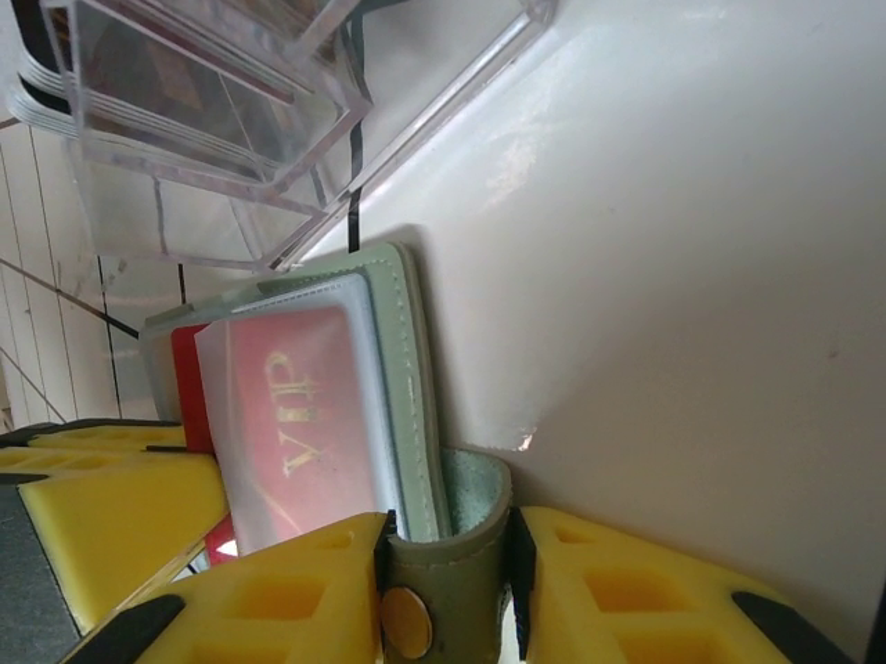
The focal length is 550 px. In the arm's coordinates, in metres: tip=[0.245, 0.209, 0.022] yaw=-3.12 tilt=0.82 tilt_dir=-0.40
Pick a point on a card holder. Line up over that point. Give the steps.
Card holder: pixel (417, 360)
Spot straight below the gripper: (491, 519)
Error right in the image ≈ -0.015 m
Error up in the image ≈ 0.027 m
Image right, in the arm's axes = (cos(yaw), sin(yaw)) = (cos(-3.12), sin(-3.12)) = (-1.000, -0.022)
Image up, in the arm's axes = (-sin(yaw), cos(yaw)) = (0.022, -1.000)
Move = error right × image right + error up × image up = -0.015 × (-1.000, -0.022) + 0.027 × (0.022, -1.000) = (0.016, -0.027) m
Target = tip + move = (0.245, 0.209) + (0.016, -0.027) = (0.261, 0.182) m
Distance to move = √(0.016² + (-0.027)²) = 0.031 m
Lined up to begin with (within 0.02 m)? 0.031 ≥ 0.02, so no
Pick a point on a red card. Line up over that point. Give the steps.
Red card: pixel (292, 417)
Spot straight below the gripper: (491, 519)
Error right in the image ≈ -0.050 m
Error up in the image ≈ 0.011 m
Image right, in the arm's axes = (cos(yaw), sin(yaw)) = (cos(-3.12), sin(-3.12)) = (-1.000, -0.022)
Image up, in the arm's axes = (-sin(yaw), cos(yaw)) = (0.022, -1.000)
Move = error right × image right + error up × image up = -0.050 × (-1.000, -0.022) + 0.011 × (0.022, -1.000) = (0.050, -0.010) m
Target = tip + move = (0.245, 0.209) + (0.050, -0.010) = (0.295, 0.199) m
Distance to move = √(0.050² + (-0.010)²) = 0.051 m
Lined up to begin with (within 0.02 m)? 0.051 ≥ 0.02, so no
